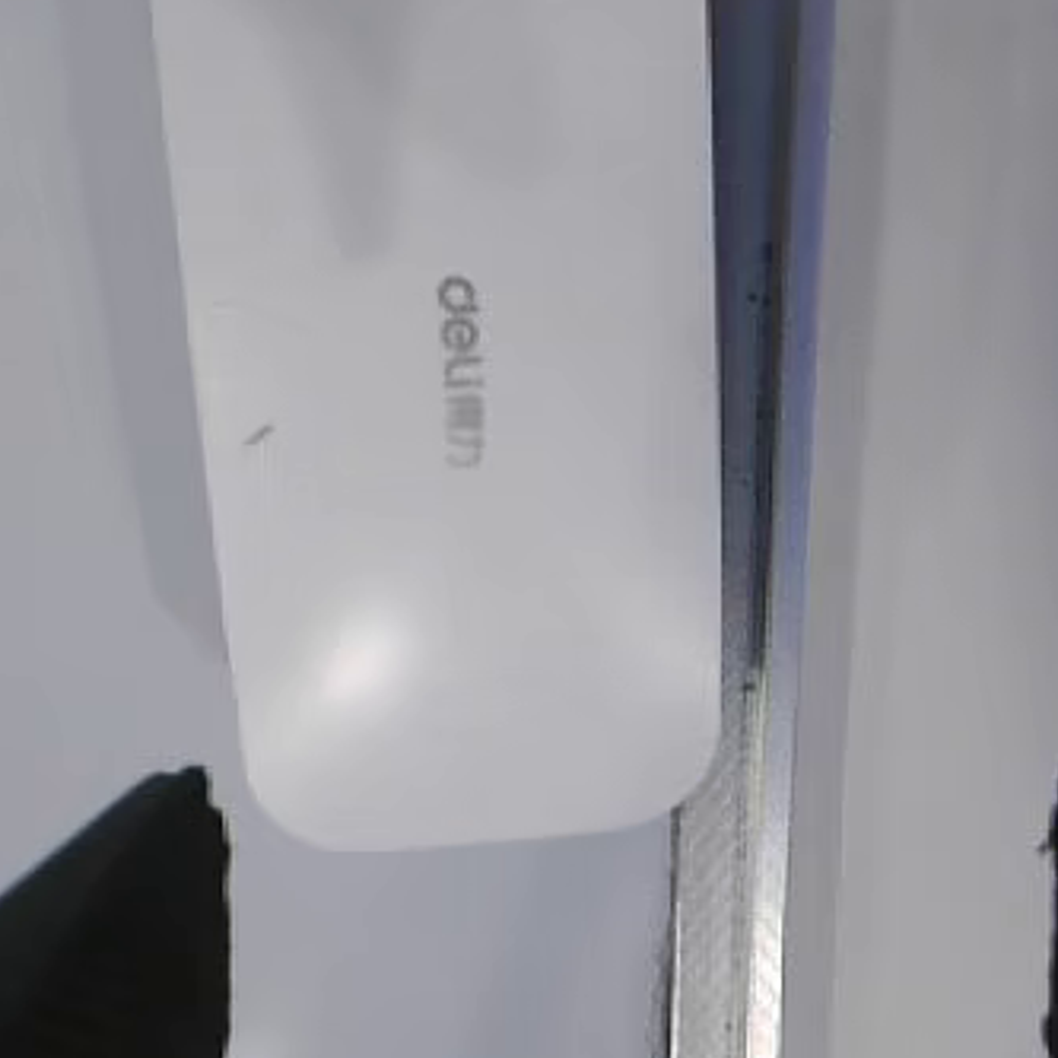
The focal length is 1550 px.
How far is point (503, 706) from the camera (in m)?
0.191
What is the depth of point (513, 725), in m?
0.192
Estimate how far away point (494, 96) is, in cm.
16.6
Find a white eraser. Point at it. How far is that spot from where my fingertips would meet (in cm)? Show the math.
Where the fingertips would meet: pixel (637, 866), depth ≈ 12.1 cm
White eraser: pixel (436, 39), depth ≈ 16.5 cm
Forward = object depth - fingertip depth = 16.5 - 12.1 = 4.4 cm
Right of the fingertips ≈ -2.2 cm
Down from the fingertips ≈ -7.8 cm
Straight-line distance = √(forward² + right² + down²) = √(4.4² + (-2.2)² + (-7.8)²) = 9.2 cm
